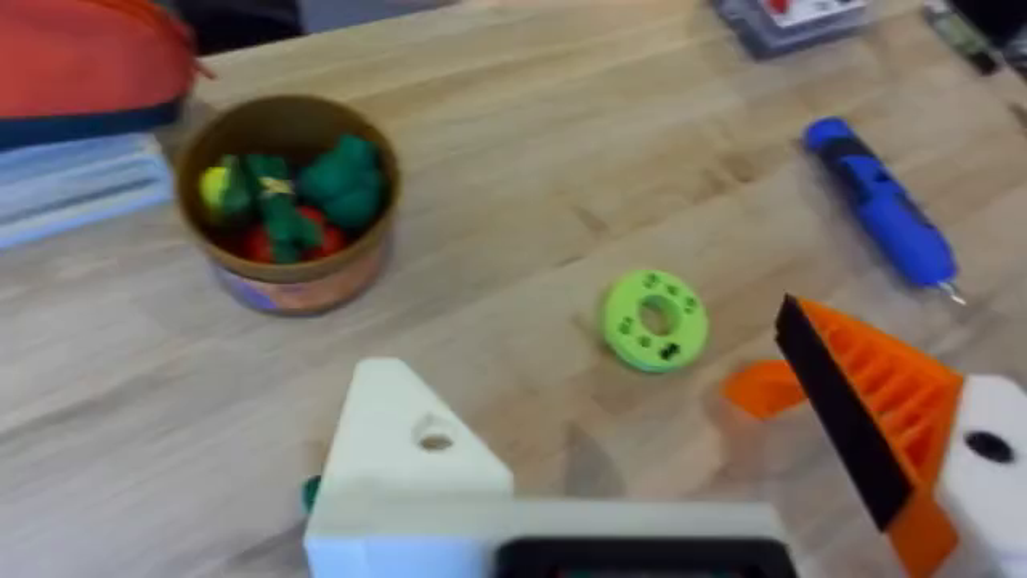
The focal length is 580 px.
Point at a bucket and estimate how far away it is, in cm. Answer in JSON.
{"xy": [291, 127], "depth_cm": 42.0}
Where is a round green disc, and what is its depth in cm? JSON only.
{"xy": [653, 352], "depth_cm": 46.5}
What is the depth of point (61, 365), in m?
0.388
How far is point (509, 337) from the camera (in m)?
0.466
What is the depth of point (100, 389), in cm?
38.7
